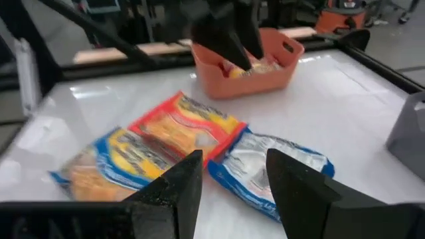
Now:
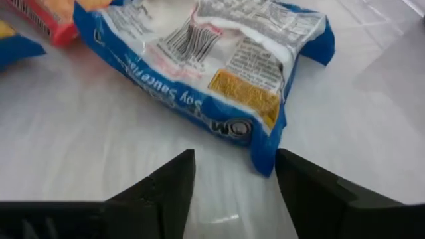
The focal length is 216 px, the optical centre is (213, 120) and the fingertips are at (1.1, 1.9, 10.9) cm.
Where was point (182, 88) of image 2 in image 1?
[265, 201]
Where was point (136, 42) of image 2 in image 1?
[241, 179]
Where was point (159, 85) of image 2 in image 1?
[254, 200]
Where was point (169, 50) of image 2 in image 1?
[256, 182]
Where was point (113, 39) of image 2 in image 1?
[230, 177]
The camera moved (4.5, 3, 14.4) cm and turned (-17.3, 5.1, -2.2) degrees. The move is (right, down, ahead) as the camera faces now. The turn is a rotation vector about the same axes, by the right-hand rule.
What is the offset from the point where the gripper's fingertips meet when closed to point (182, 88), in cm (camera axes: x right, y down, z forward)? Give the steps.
In image 1: (265, 201)
Lens distortion: small
Without the rotation = (265, 201) rotated by (17.3, -5.1, 2.2) degrees = (241, 133)
Disparity in x = 241 - 182 = 59 px
Pixels from centre = 241 - 213 = 28 px
Depth = (focal length * move right - pixels from centre * move ahead) / disparity = (216 * 4.5 - 28 * 14.4) / 59 = (972 - 403.2) / 59 = 568.8 / 59 = 9.6 cm
Right of the camera = (x - centre x) * depth / focal length = (182 - 213) * 9.6 / 216 = -1.4 cm
Down from the camera = (y - centre y) * depth / focal length = (88 - 120) * 9.6 / 216 = -1.4 cm
From the fingertips = (right, down, depth) - fingertips = (-1.4, -1.4, 9.6) - (1.1, 1.9, 10.9) = (-2.5, -3.3, -1.3) cm
Is that point where the fingertips would close? no
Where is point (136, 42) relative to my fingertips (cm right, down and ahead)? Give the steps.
In image 1: (241, 179)
Lens distortion: small
Without the rotation = (241, 179) rotated by (17.3, -5.1, 2.2) degrees = (220, 113)
Disparity in x = 220 - 136 = 84 px
Pixels from centre = 220 - 213 = 7 px
Depth = (focal length * move right - pixels from centre * move ahead) / disparity = (216 * 4.5 - 7 * 14.4) / 84 = (972 - 100.8) / 84 = 871.2 / 84 = 10.4 cm
Right of the camera = (x - centre x) * depth / focal length = (136 - 213) * 10.4 / 216 = -3.7 cm
Down from the camera = (y - centre y) * depth / focal length = (42 - 120) * 10.4 / 216 = -3.8 cm
From the fingertips = (right, down, depth) - fingertips = (-3.7, -3.8, 10.4) - (1.1, 1.9, 10.9) = (-4.8, -5.7, -0.5) cm
Is that point where the fingertips would close? no
